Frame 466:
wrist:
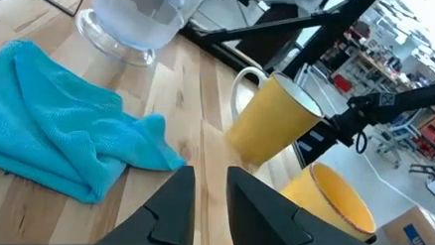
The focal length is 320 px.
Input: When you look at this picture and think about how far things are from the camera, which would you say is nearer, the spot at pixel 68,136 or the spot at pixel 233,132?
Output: Looks like the spot at pixel 68,136.
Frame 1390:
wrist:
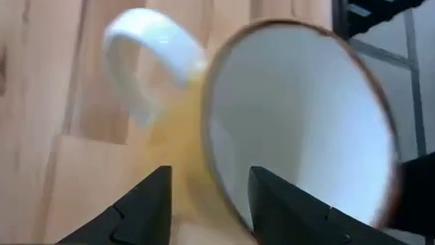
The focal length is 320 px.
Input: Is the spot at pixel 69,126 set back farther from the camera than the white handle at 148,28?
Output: yes
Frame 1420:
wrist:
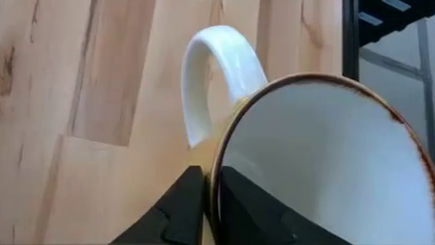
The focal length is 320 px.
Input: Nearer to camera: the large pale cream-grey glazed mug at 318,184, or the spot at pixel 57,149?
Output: The large pale cream-grey glazed mug at 318,184 is closer.
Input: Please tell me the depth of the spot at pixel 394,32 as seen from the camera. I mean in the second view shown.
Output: That's 72.5 inches.
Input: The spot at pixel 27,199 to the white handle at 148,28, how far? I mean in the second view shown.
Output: ~4.9 inches
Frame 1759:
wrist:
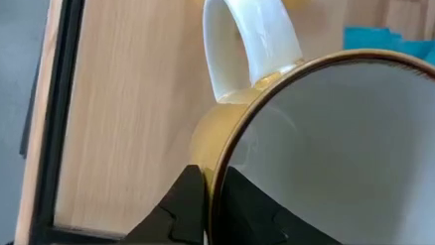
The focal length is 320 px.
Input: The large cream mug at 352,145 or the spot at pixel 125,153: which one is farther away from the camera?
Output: Looks like the spot at pixel 125,153.
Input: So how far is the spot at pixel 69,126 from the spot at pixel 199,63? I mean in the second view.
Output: Close to 4.4 inches.
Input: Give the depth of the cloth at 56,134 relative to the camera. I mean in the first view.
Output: I'd estimate 10.1 inches.
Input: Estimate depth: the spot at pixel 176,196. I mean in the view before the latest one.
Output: Close to 3.1 inches.
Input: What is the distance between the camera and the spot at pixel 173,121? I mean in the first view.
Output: Roughly 17.2 inches.
